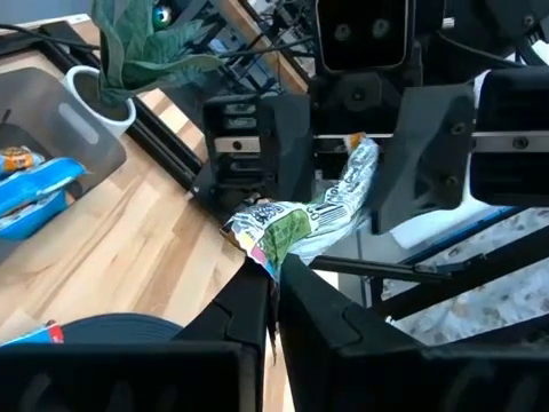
The surface at (74, 205) sits 420mm from the camera.
The bar @ (263, 243) sits 100mm from the camera.
The grey bin @ (45, 115) sits 408mm from the camera.
The surface at (535, 307) sits 2313mm from the camera.
The surface at (214, 200) sits 617mm from the camera.
